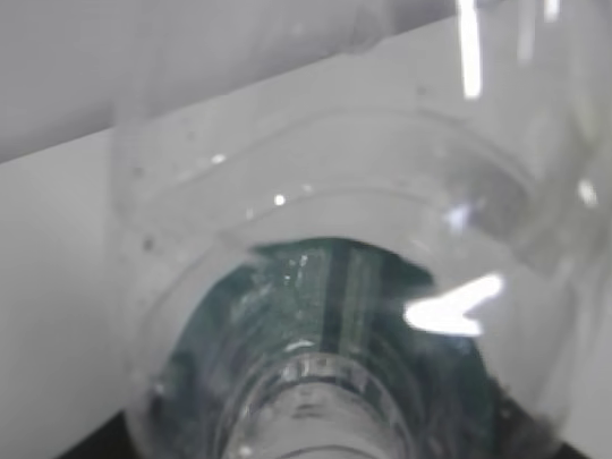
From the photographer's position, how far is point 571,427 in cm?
25.5

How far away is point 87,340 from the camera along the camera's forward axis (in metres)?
0.244

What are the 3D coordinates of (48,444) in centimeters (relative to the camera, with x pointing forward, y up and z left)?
(21.4, -7.9, 9.5)

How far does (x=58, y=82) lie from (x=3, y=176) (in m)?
0.058

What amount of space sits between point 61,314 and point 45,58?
0.134 metres

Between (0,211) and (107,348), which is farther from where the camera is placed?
(0,211)

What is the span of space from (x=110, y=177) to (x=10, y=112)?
6.1 centimetres

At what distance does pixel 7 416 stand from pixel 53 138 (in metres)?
0.170

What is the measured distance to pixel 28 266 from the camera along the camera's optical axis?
0.864ft

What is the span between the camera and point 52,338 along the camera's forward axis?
0.242 m

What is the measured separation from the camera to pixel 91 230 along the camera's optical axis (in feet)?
0.930

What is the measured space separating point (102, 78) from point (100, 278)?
0.126 meters

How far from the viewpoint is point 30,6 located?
0.866 feet

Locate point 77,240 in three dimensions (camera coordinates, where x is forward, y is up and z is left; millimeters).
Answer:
(278, -5, 112)

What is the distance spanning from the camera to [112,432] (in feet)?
0.259

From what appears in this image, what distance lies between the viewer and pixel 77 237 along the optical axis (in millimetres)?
279

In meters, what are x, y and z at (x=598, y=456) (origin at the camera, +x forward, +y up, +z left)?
(0.247, -0.099, -0.128)

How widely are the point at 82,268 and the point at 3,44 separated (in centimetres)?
11.4

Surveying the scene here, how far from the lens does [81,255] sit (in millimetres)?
273
